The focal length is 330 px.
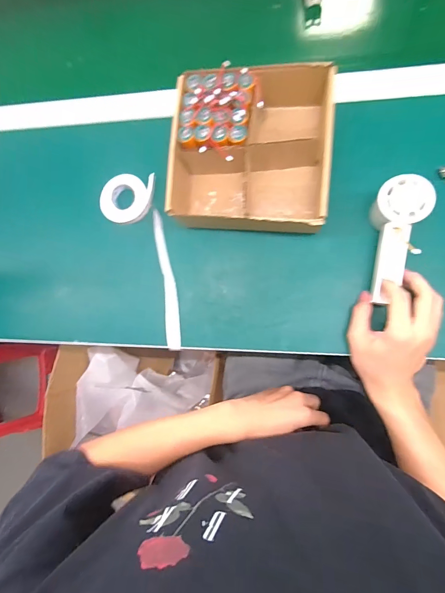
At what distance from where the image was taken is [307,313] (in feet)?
1.442

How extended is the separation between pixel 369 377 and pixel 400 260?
0.481 ft

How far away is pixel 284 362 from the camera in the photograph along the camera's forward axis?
634 mm

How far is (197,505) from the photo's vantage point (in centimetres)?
27.5

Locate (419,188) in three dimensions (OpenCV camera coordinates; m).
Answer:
(0.226, -0.123, 0.373)

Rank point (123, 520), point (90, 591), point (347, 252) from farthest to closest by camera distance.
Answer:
1. point (347, 252)
2. point (123, 520)
3. point (90, 591)

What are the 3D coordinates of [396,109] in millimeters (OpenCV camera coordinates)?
(260, -280, 487)

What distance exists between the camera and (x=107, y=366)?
0.921m

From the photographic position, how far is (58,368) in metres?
0.867

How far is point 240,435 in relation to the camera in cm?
42.4

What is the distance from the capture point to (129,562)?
0.756 feet

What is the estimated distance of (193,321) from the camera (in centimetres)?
47.2

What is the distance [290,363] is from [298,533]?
1.319ft

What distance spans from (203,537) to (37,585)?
115mm

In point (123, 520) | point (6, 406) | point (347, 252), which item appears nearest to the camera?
point (123, 520)

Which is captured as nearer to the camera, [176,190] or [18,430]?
[176,190]

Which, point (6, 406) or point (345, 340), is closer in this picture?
point (345, 340)

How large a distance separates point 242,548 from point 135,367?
0.846 meters

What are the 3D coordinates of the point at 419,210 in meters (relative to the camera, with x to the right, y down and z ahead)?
(0.227, -0.100, 0.376)

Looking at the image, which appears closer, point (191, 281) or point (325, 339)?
point (325, 339)

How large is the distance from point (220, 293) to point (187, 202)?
0.144 metres

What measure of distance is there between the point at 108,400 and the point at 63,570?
82.1cm

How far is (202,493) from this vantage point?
0.296 metres
